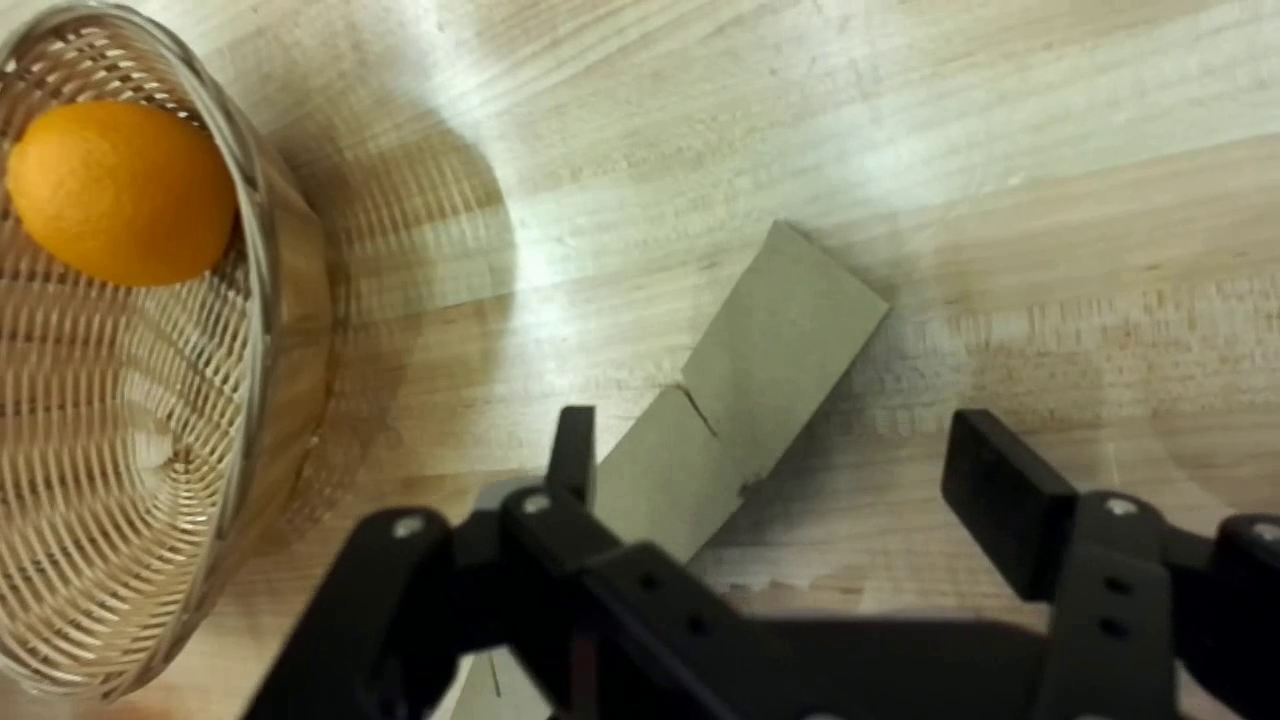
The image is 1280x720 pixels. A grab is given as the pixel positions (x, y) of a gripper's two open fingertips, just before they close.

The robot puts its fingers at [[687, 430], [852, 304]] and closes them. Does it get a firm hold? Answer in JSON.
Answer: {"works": false, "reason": "too_narrow"}

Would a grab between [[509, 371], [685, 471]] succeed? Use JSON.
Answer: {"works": false, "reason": "finger_hits_object"}

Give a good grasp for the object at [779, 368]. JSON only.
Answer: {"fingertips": [[664, 334], [833, 467]]}

